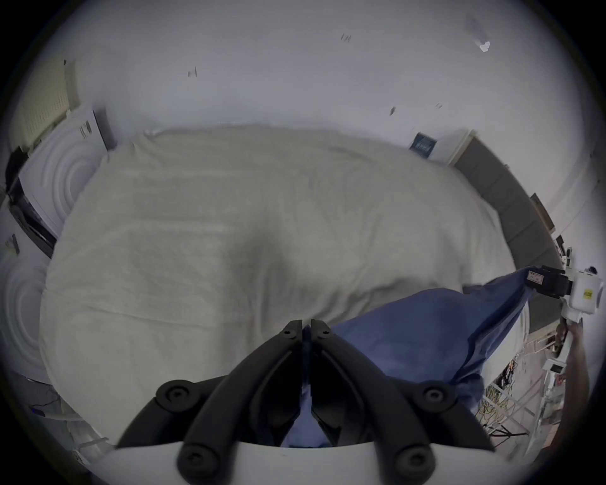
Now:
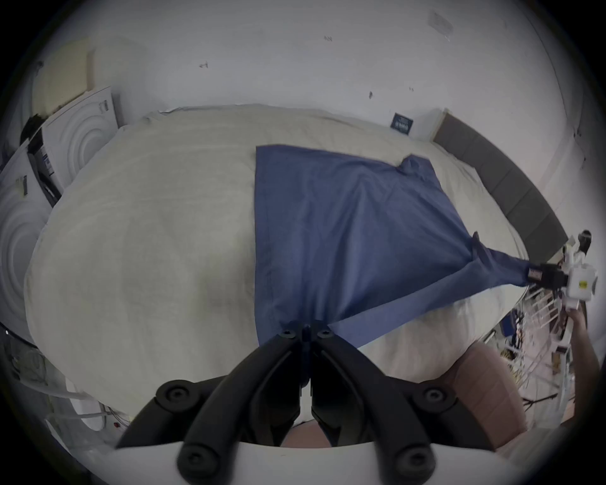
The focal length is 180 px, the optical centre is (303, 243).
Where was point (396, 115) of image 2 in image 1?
[418, 135]
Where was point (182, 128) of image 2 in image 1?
[165, 175]
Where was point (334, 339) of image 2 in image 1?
on the gripper
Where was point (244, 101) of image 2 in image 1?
[243, 117]
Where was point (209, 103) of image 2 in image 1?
[203, 118]
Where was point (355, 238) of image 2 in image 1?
hidden
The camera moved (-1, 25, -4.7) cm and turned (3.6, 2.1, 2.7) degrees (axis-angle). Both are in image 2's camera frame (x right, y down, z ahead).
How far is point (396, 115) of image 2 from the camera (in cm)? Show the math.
Match in image 1: (418, 135)
Lens distortion: too large to triangulate
Estimated depth ≈ 91.0 cm
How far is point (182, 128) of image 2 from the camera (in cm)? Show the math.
Match in image 1: (165, 175)
Lens distortion: too large to triangulate
Estimated depth ≈ 46.4 cm
